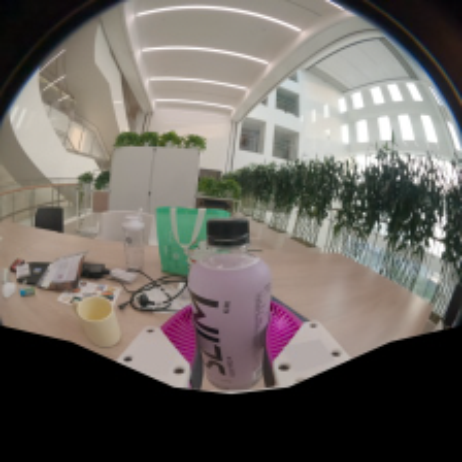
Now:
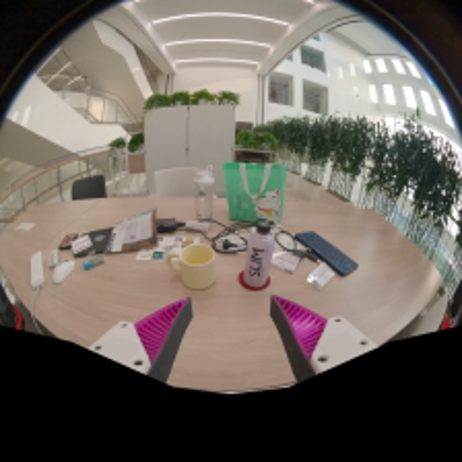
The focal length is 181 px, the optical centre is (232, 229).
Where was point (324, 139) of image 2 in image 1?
[289, 184]
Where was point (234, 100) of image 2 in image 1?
[200, 144]
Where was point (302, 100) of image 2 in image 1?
[272, 146]
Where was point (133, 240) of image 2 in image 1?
[59, 280]
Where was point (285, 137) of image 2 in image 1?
[251, 184]
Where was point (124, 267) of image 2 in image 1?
[47, 304]
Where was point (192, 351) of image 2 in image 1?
hidden
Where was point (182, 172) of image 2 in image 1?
[127, 215]
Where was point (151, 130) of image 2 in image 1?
[117, 169]
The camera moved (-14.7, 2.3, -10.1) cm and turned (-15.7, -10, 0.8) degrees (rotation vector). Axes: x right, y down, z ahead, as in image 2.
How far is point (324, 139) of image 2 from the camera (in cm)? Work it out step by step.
In image 1: (289, 184)
Lens distortion: too large to triangulate
Depth ≈ 287.8 cm
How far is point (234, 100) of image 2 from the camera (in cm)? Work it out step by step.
In image 1: (200, 144)
Lens distortion: too large to triangulate
Depth ≈ 249.9 cm
